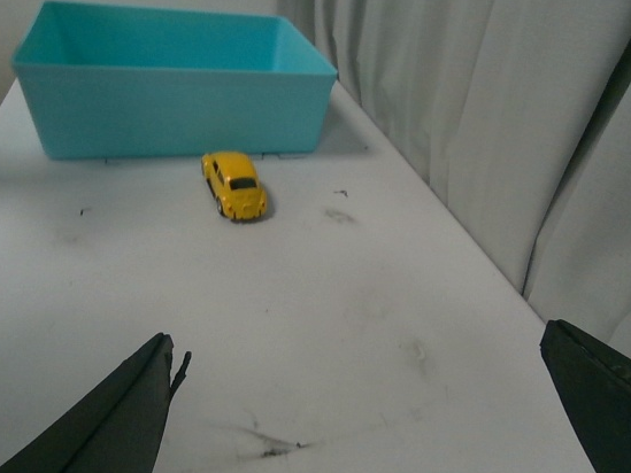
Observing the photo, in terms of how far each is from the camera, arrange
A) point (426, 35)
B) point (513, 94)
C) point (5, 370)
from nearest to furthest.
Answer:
point (5, 370), point (513, 94), point (426, 35)

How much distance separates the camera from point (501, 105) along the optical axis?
0.384m

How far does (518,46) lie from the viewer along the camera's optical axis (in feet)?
1.159

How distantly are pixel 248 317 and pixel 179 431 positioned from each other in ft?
0.333

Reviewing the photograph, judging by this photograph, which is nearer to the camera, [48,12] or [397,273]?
[397,273]

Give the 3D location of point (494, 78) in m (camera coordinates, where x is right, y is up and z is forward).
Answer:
(0.150, 0.133, 0.386)

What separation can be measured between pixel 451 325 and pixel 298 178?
241 mm

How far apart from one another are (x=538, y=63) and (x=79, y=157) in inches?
17.39

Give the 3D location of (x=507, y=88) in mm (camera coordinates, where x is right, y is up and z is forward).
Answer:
(155, 120, 373)

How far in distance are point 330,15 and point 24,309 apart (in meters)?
0.638

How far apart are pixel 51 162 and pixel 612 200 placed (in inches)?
20.02

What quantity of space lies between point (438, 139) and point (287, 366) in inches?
12.07

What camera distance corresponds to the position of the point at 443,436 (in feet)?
0.976

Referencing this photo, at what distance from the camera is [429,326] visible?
1.222 feet

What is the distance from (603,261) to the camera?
12.53 inches

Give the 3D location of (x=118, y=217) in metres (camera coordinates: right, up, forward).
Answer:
(-0.185, 0.018, 0.424)

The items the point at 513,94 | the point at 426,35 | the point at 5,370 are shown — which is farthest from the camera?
the point at 426,35

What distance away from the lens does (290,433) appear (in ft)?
0.928

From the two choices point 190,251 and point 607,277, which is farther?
point 190,251

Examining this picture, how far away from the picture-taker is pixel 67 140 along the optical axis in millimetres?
459

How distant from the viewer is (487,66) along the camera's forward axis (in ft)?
1.284

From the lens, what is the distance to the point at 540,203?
36.4 cm
